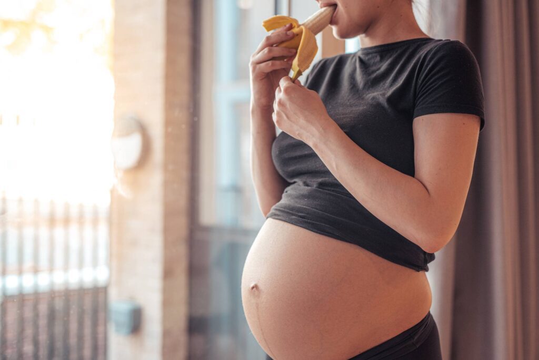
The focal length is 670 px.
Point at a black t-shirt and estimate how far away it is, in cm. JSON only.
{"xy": [377, 130], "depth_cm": 98.6}
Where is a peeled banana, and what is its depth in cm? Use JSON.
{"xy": [301, 37], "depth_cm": 104.5}
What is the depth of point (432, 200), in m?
0.903
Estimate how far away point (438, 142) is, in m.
0.913
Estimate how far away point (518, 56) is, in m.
1.430
